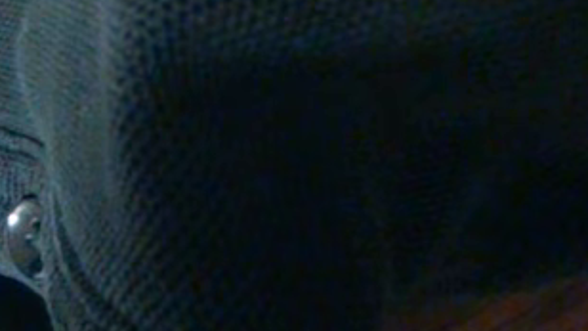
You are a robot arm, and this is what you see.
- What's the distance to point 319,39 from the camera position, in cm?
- Approximately 6.1 centimetres
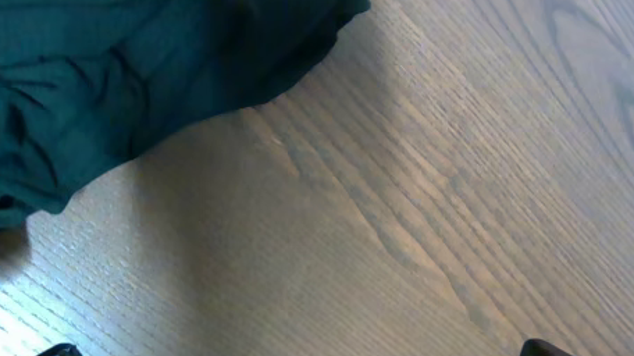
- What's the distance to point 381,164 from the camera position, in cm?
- Approximately 30.2 centimetres
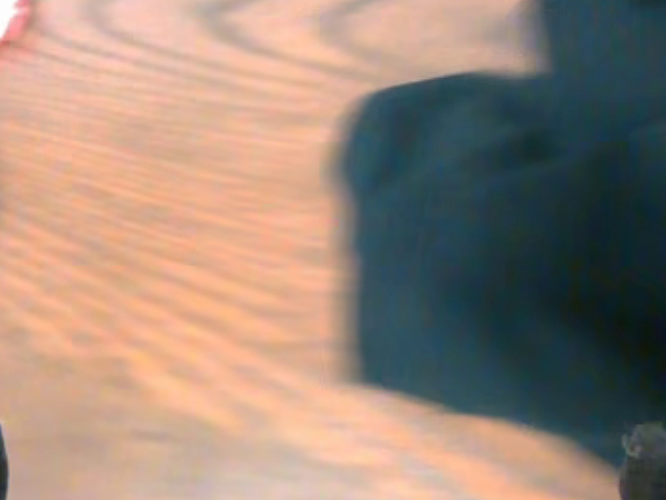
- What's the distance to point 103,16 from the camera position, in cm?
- Approximately 46.2 centimetres
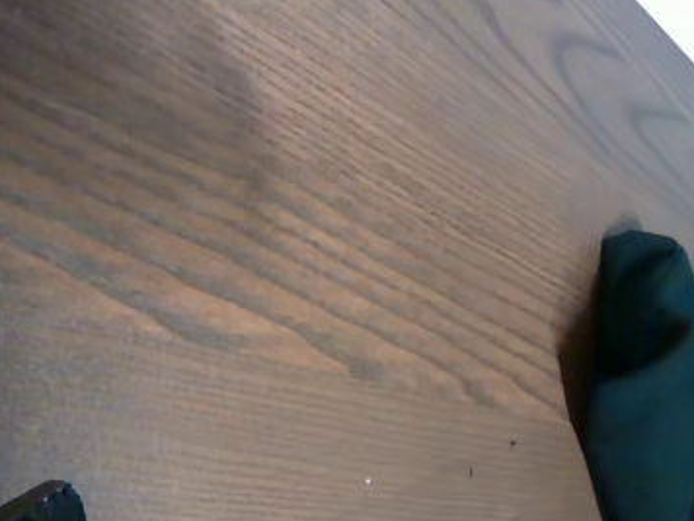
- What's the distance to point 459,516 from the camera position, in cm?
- Approximately 32.8 centimetres
